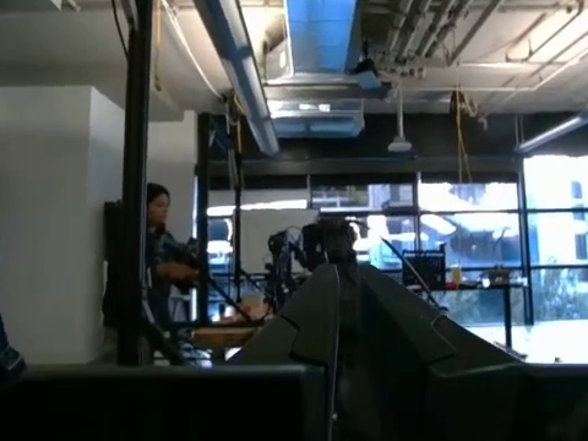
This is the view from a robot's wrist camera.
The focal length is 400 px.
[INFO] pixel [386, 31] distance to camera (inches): 136.5
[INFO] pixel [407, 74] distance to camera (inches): 149.7
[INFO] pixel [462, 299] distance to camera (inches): 166.4
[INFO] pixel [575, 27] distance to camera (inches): 129.4
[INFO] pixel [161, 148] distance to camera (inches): 177.3
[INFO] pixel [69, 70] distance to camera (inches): 158.0
